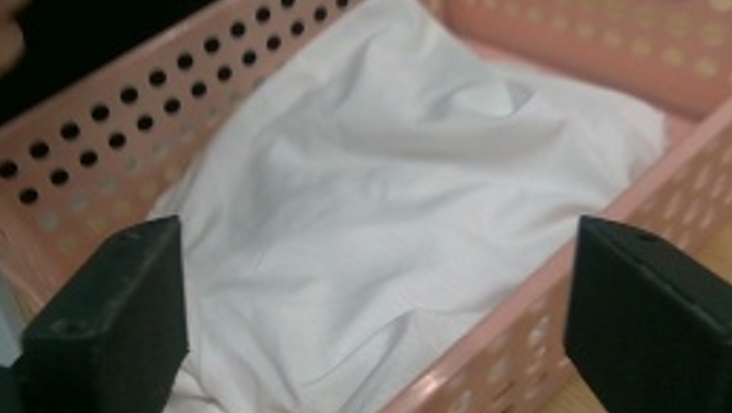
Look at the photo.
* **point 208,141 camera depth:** 0.302 metres
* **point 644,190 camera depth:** 0.158 metres
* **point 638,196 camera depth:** 0.157 metres
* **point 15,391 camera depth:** 0.061 metres
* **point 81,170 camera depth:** 0.270 metres
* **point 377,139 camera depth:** 0.260 metres
